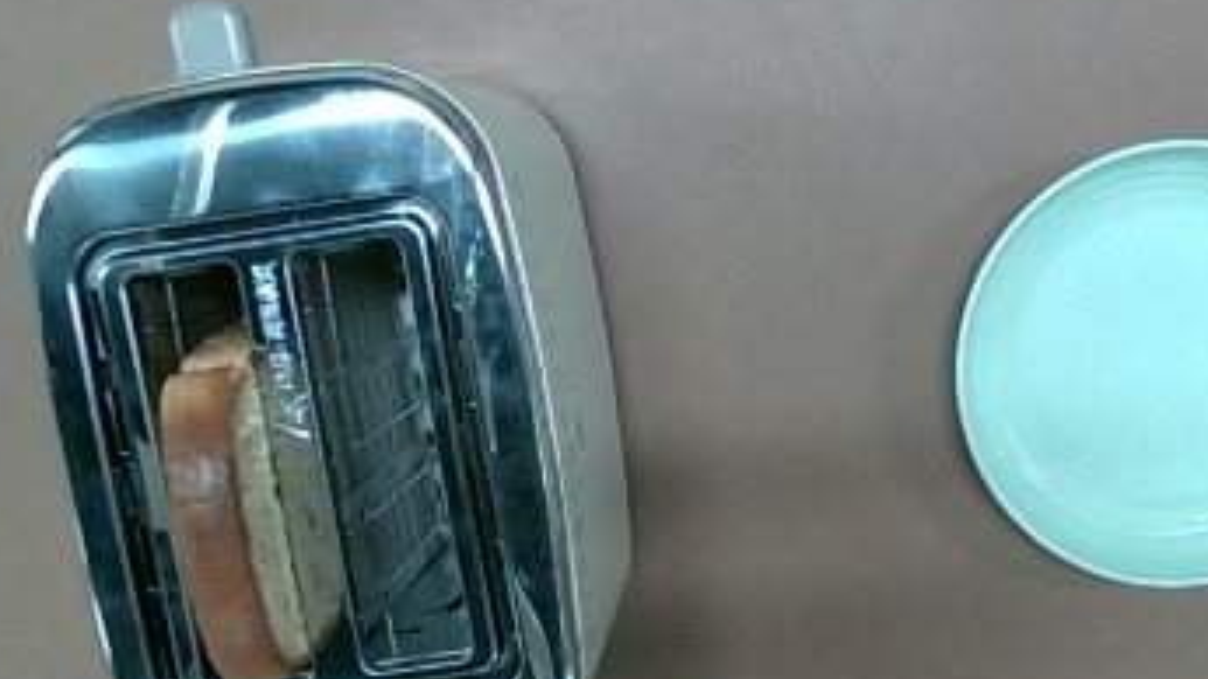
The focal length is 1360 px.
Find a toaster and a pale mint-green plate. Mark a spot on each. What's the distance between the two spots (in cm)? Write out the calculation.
Toaster: at (358, 215), depth ≈ 41.7 cm
Pale mint-green plate: at (1185, 334), depth ≈ 60.6 cm
Offset in the image plane ≈ 31.1 cm
Depth offset = 60.6 − 41.7 = 18.9 cm
Total distance = √(offset in the image plane² + depth offset²) = √(31.1² + 18.9²) = 36.4 cm
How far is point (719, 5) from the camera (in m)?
0.590
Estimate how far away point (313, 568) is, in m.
0.425
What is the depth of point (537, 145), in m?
0.531
